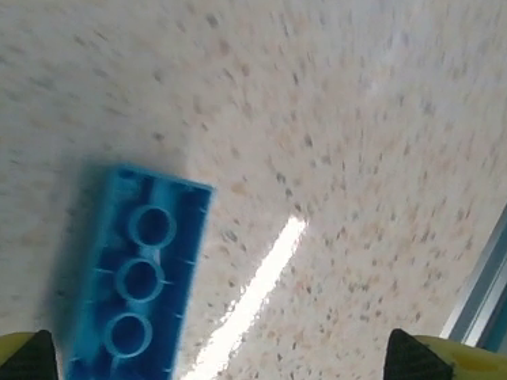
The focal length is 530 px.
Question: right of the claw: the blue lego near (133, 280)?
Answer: no

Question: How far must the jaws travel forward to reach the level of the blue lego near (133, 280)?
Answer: 5.6 cm

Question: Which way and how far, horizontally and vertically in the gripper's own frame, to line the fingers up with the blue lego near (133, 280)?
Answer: left: 2.6 cm, down: 2.8 cm

